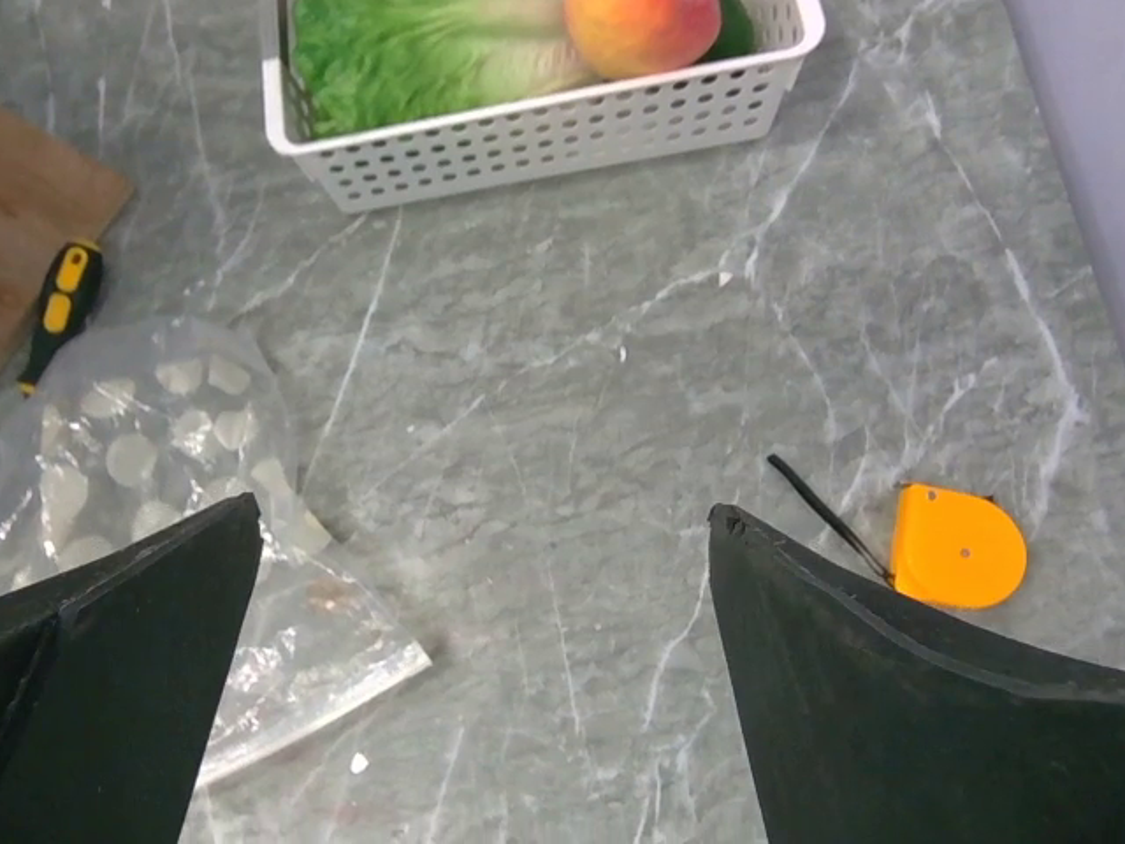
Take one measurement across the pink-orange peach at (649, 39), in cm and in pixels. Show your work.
Actual size: about 7.1 cm
Opposite edges: (572, 39), (714, 39)
Size in pixels = 714 - 572 = 142 px
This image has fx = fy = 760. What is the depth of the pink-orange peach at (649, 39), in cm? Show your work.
Distance from the camera = focal length * actual size / size in pixels = 760 * 7.1 / 142 = 38.0 cm
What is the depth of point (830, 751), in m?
0.091
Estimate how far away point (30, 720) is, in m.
0.080
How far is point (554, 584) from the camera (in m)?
0.411
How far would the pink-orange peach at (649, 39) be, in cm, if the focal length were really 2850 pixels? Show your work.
Distance from the camera = focal length * actual size / size in pixels = 2850 * 7.1 / 142 = 142.5 cm
